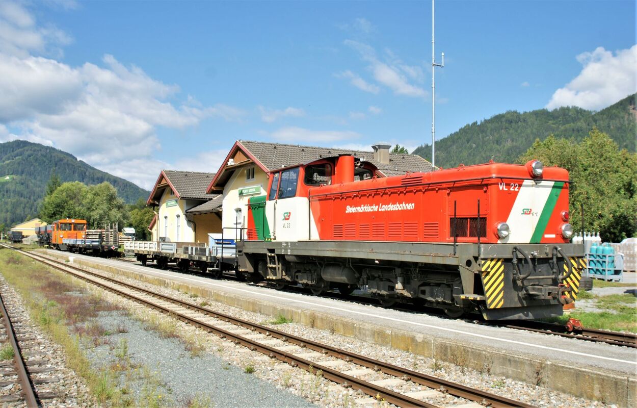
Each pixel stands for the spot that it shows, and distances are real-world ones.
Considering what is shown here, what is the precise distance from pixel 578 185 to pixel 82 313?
3265 cm

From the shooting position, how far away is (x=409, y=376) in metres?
6.54

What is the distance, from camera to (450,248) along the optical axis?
383 inches

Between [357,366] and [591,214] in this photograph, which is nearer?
[357,366]

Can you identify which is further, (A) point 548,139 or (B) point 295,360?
(A) point 548,139

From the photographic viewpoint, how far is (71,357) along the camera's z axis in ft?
25.5

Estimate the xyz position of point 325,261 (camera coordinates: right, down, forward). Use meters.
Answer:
(0.21, 1.62, 13.80)

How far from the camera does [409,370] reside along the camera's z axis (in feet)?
21.9

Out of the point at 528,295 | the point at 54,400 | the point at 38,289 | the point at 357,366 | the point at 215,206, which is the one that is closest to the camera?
the point at 54,400

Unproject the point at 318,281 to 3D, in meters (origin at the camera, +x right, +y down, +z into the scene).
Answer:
(-0.01, 2.26, 14.35)

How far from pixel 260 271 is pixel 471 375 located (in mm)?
10771

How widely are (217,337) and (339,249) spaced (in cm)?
426

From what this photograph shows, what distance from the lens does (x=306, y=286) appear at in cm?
1520

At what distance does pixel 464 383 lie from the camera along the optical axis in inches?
255

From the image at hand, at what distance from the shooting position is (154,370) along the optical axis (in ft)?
23.5

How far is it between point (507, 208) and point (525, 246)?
785mm

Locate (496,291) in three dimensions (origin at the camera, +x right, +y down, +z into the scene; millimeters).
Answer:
(3290, 1628, 9141)

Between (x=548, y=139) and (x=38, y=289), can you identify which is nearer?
(x=38, y=289)

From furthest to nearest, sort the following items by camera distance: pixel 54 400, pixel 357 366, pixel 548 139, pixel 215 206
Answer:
1. pixel 548 139
2. pixel 215 206
3. pixel 357 366
4. pixel 54 400

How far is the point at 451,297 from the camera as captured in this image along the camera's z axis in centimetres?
1021

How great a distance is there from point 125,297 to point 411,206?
9760 millimetres

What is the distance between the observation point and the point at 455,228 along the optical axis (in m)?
9.68

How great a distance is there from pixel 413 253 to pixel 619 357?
4.29m
